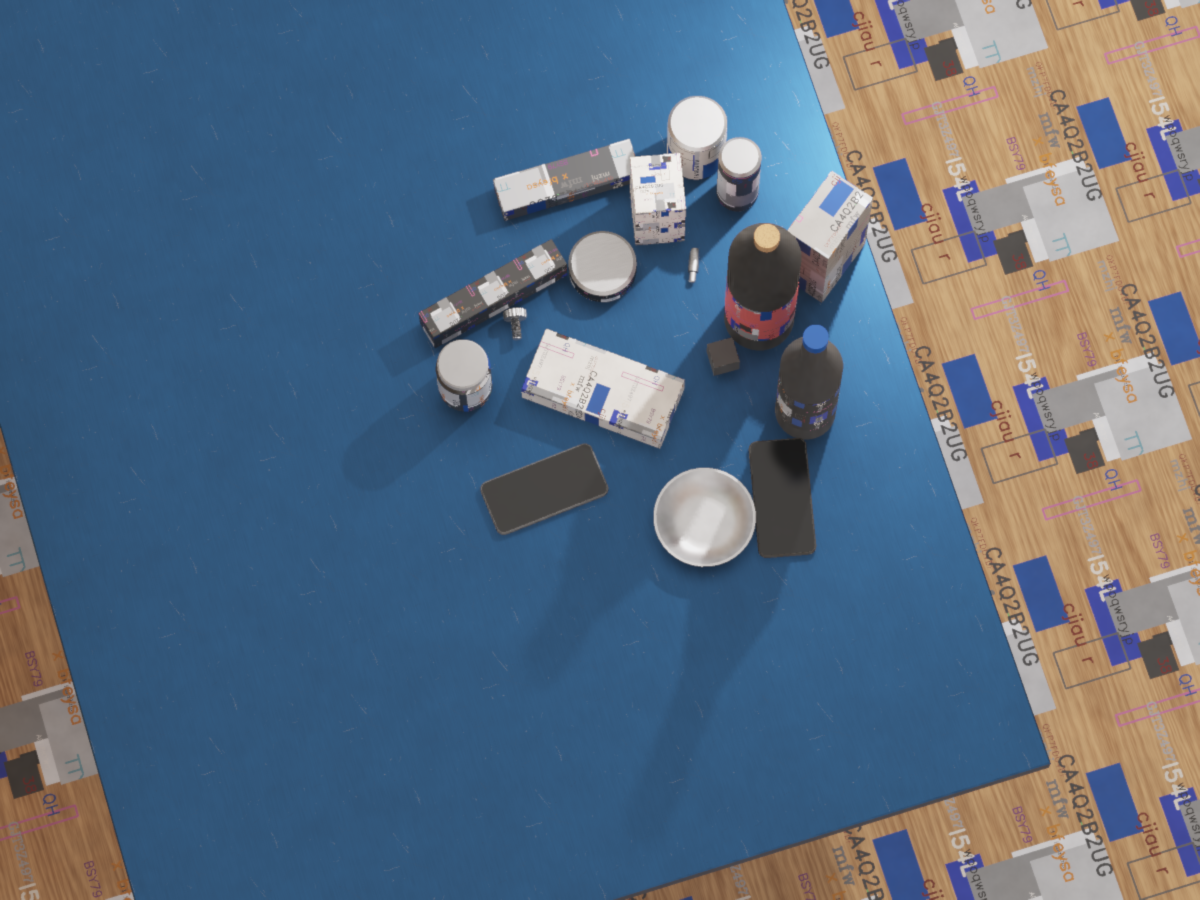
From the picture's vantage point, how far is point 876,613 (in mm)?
5039

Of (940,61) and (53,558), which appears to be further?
(940,61)

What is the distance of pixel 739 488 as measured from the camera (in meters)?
5.061

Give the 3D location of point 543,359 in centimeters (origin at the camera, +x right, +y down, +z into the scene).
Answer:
(-7.0, -11.2, 509.4)

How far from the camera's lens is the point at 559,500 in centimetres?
507.3

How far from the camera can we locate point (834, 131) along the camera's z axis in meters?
5.885

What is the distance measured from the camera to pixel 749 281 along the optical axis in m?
4.904

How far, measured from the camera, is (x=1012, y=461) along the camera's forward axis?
5747 mm

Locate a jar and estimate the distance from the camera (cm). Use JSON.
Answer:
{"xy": [464, 375], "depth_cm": 502.6}

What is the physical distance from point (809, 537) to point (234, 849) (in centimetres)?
80.0

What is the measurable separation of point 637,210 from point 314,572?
598mm

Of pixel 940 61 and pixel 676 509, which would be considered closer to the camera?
pixel 676 509

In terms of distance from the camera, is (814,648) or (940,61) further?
(940,61)

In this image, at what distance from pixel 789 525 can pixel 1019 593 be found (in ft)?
2.393

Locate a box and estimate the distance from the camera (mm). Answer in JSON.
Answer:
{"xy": [493, 293], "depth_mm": 5109}

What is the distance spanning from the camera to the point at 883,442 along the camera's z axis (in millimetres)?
5100

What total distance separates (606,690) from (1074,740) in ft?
2.956

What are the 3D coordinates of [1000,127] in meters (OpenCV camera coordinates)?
(0.574, -0.462, 5.885)

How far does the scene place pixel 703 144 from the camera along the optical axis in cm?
509.3
